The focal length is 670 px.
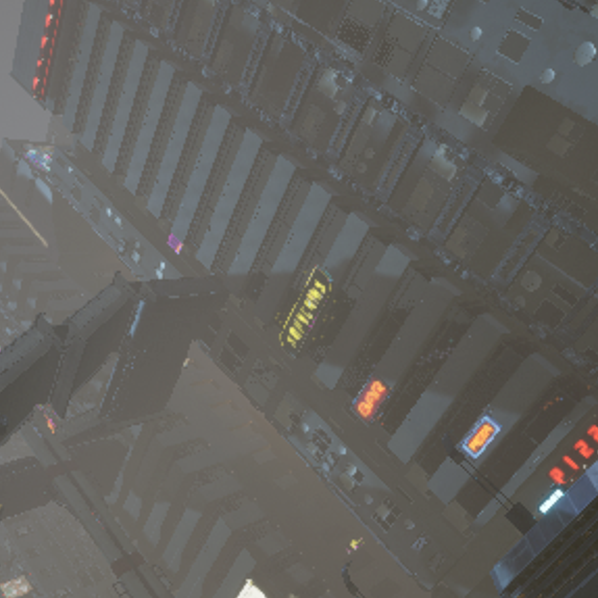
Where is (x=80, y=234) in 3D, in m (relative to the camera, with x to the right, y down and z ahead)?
(-22.38, -6.24, 68.88)

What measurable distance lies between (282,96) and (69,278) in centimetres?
3267

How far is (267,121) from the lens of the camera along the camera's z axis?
40854mm

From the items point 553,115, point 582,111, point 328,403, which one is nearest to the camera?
point 582,111

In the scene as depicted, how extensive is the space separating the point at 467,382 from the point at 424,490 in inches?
353

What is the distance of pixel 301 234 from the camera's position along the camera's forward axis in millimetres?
38604

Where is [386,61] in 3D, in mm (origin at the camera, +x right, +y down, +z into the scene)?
(4659, -12504, 37981)

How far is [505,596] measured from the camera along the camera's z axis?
21963mm

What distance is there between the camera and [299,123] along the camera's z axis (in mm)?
41990

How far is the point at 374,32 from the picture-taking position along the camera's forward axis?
38070 millimetres

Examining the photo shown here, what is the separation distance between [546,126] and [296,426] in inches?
875

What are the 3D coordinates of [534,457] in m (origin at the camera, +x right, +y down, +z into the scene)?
(10.92, 7.46, 30.53)

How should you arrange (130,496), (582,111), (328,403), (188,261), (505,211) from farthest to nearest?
1. (130,496)
2. (188,261)
3. (328,403)
4. (505,211)
5. (582,111)

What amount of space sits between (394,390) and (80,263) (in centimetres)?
4433

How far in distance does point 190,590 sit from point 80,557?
25.6 meters

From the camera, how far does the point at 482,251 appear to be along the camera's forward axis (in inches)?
1372

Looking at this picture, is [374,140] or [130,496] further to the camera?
[130,496]

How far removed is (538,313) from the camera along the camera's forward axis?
3327 centimetres

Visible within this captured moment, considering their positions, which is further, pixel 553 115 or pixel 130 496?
pixel 130 496

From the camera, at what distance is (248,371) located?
145ft

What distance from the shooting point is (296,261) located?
128ft

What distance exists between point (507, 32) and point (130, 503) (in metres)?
44.8

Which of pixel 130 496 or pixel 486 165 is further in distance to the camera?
pixel 130 496
